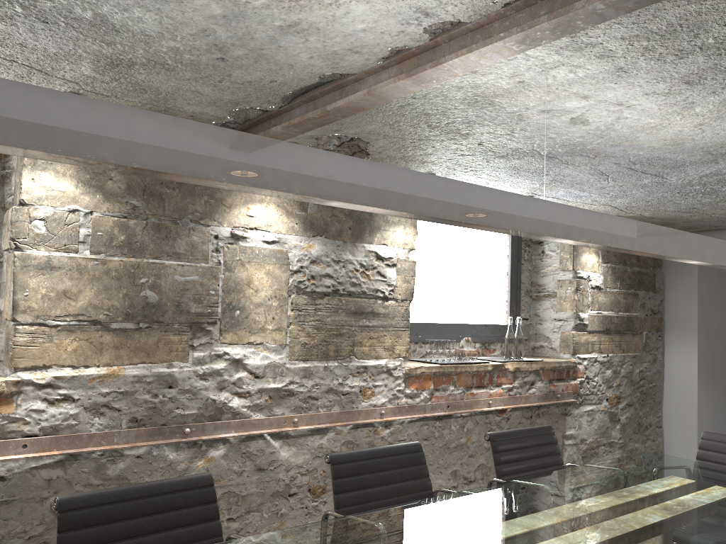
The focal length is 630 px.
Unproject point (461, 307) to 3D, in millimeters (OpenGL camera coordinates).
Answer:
(705, -250, -4481)

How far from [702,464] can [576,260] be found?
1.99 meters

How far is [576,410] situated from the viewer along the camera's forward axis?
15.2ft

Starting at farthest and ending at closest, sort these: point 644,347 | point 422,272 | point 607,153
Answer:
point 644,347, point 422,272, point 607,153

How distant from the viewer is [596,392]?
4790 mm

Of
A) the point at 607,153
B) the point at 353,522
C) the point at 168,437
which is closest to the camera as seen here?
the point at 353,522

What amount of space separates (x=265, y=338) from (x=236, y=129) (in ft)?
3.29

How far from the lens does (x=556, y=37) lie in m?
1.54

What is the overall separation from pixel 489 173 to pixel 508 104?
115 centimetres

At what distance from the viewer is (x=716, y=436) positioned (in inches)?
121

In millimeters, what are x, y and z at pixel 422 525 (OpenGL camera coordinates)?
(186, -797, -1972)

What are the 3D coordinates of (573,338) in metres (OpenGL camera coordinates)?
(1.56, -0.49, -4.65)

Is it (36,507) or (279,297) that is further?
(279,297)

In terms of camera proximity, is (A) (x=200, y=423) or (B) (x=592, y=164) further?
(B) (x=592, y=164)

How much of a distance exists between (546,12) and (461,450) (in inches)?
116

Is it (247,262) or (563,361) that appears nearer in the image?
(247,262)

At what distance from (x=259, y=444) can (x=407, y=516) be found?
1154mm

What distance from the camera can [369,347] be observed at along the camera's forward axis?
345cm

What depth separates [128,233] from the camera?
8.75 ft

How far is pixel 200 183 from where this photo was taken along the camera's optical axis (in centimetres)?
130

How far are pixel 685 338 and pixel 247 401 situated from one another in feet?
13.3

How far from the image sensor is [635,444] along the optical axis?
5116 millimetres

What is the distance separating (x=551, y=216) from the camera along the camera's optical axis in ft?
6.45
